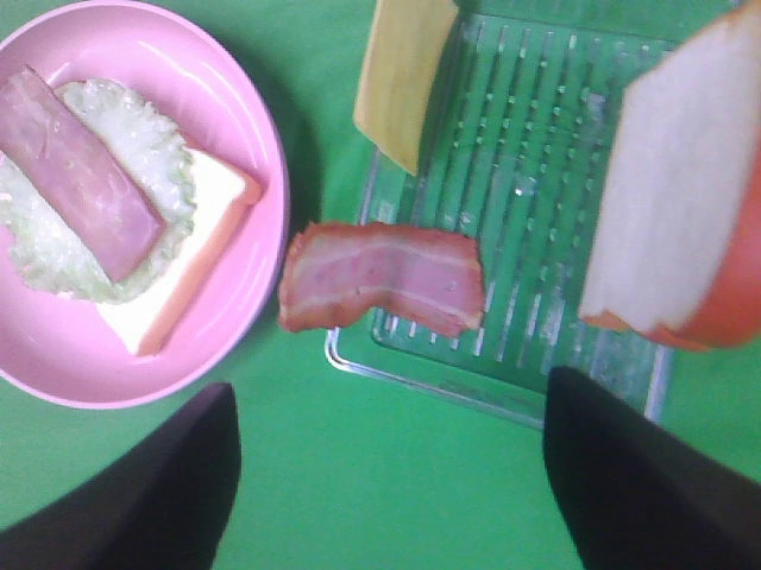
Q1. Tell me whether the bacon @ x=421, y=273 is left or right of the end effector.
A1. Easy: right.

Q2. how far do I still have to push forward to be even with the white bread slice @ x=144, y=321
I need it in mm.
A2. Close to 178 mm.

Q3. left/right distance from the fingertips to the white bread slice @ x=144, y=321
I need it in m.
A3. 0.118 m to the left.

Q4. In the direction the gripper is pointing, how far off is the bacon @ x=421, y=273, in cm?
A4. Something like 15.6 cm.

